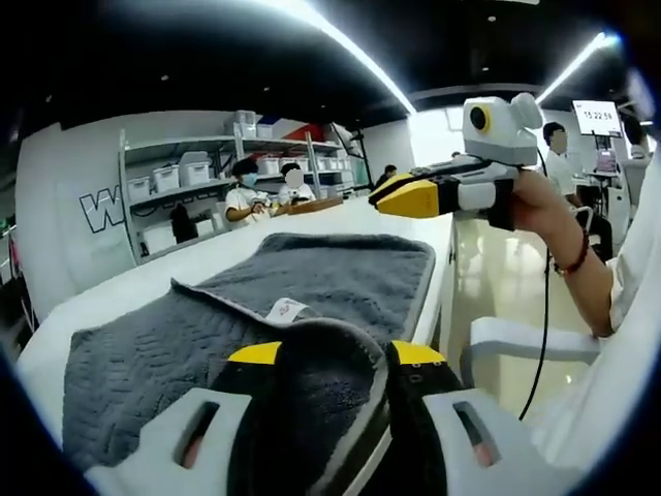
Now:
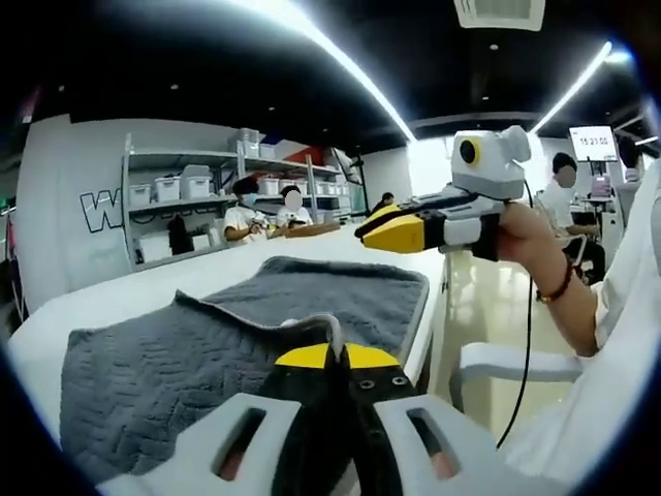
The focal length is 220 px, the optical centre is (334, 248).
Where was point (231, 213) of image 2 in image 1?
[232, 194]
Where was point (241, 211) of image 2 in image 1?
[241, 192]
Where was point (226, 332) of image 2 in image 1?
[218, 317]
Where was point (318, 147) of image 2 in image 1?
[317, 123]
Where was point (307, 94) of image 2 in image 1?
[301, 72]
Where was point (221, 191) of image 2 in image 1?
[221, 175]
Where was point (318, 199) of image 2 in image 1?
[320, 175]
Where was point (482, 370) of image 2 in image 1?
[493, 347]
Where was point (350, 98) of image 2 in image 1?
[346, 73]
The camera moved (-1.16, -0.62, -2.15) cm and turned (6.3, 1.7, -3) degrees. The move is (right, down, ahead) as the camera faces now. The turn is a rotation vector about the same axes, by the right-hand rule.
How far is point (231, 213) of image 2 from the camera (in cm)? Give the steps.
Match in image 1: (232, 194)
Lens distortion: too large to triangulate
Depth ≈ 168.5 cm
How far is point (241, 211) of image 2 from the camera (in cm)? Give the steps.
Match in image 1: (241, 192)
Lens distortion: too large to triangulate
Depth ≈ 171.8 cm
